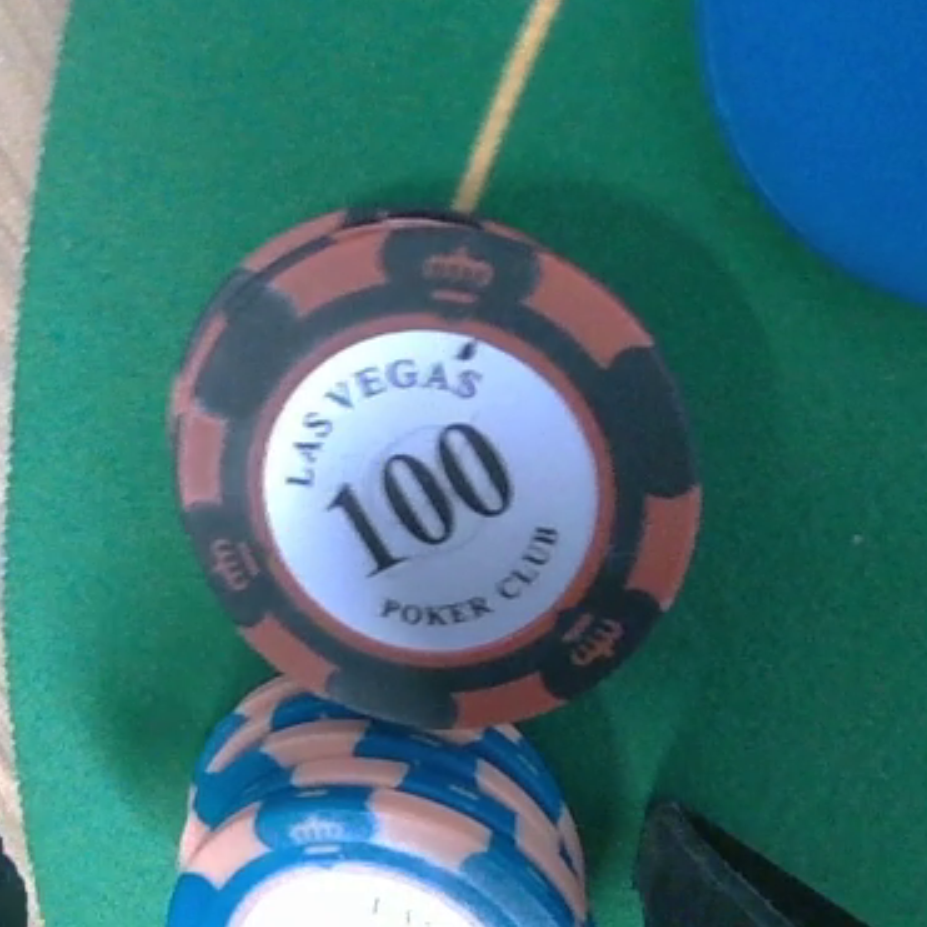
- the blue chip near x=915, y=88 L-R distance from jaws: 3.9 centimetres right
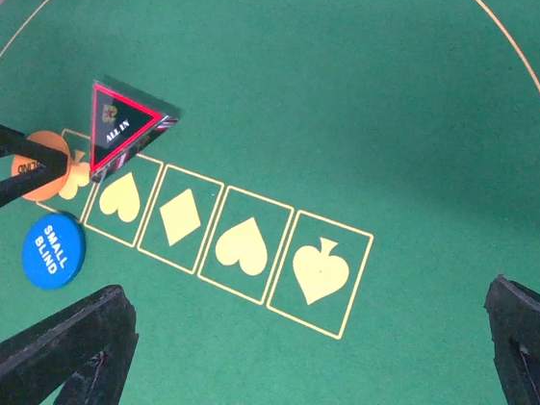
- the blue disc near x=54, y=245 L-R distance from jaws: 16.7 centimetres left
